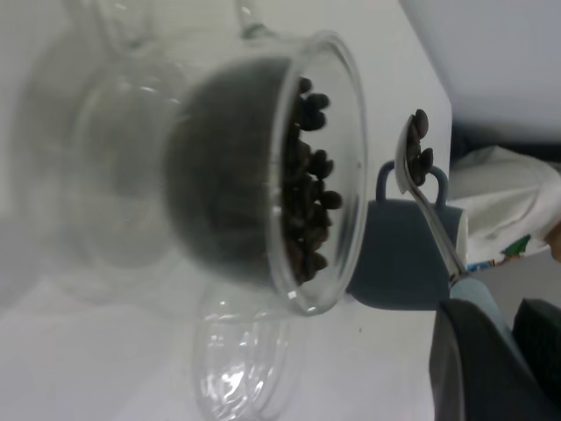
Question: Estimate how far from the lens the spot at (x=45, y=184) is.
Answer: 17.8 centimeters

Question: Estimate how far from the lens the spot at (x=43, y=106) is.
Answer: 17.6 centimeters

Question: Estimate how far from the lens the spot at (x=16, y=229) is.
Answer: 16.9 centimeters

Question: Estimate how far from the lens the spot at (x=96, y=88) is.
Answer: 19.6 centimeters

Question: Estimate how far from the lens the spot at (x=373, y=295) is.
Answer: 42.4 centimeters

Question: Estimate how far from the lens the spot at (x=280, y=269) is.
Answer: 15.2 centimeters

